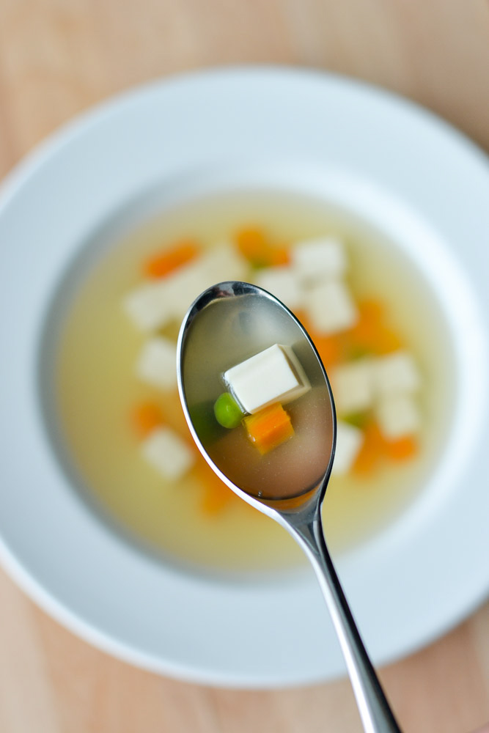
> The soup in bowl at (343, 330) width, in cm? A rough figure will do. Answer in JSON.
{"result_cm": 15}
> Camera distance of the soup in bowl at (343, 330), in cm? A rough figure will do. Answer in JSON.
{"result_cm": 38}
